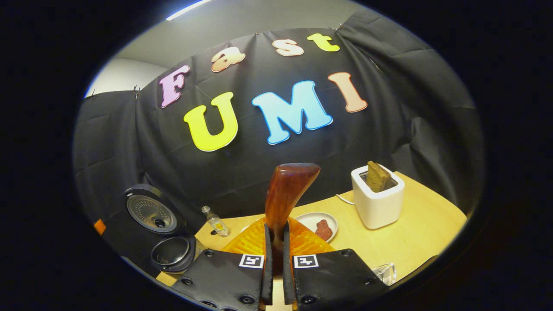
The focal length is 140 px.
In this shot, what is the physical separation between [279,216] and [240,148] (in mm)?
692

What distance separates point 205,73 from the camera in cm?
70.0

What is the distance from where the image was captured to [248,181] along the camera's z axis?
0.779 m

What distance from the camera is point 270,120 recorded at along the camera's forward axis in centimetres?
72.2

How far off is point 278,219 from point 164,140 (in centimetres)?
105.8

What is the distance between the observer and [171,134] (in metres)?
0.742

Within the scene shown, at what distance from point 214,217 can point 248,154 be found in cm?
41.8

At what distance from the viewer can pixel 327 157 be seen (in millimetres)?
732

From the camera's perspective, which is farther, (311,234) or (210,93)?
(210,93)

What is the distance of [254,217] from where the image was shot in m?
0.668

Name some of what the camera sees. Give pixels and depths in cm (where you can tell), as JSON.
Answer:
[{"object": "desk", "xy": [414, 233]}, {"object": "spoon", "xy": [285, 194], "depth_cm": 9.1}]

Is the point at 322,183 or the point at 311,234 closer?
the point at 311,234

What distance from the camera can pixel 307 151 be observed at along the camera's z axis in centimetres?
73.6

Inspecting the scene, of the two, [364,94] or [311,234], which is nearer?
[311,234]

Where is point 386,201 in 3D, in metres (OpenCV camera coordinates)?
(0.273, 0.125, 0.254)

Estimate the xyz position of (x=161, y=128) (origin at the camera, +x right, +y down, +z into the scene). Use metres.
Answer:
(-0.861, -0.246, 0.741)

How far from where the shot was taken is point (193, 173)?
768 millimetres

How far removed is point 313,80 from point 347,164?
592 mm
